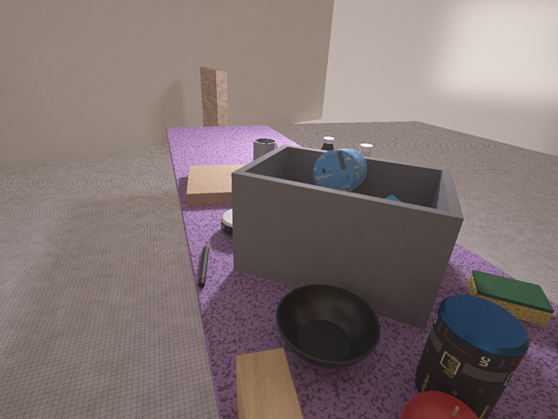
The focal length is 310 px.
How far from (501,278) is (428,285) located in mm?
181

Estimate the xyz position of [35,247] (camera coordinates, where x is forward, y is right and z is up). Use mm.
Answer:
(1638, -1307, -204)

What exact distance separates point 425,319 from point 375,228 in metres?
0.145

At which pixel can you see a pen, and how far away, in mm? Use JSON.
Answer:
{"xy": [204, 267], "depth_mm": 498}

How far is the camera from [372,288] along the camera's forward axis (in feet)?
1.388

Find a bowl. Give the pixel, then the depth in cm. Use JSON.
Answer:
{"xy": [327, 326], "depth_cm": 40.7}

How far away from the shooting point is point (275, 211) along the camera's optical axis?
17.21 inches

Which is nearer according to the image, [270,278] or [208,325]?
[208,325]

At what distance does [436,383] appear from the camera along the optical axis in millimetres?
303

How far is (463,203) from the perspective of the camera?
2.458 metres

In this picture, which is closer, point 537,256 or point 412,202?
point 412,202

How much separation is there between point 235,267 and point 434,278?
0.977ft

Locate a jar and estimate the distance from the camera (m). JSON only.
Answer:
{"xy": [340, 170], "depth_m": 0.455}

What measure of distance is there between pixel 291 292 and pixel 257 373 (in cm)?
14.6

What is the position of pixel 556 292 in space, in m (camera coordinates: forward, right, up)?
(1.507, 1.368, -0.408)

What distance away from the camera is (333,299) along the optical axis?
0.423m

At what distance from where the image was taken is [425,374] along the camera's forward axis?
1.041 feet

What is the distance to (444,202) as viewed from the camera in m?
0.406

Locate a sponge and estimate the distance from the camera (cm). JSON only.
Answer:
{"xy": [513, 296], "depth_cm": 43.9}

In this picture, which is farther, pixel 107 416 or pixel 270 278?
pixel 107 416

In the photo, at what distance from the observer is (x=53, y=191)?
90.21 inches
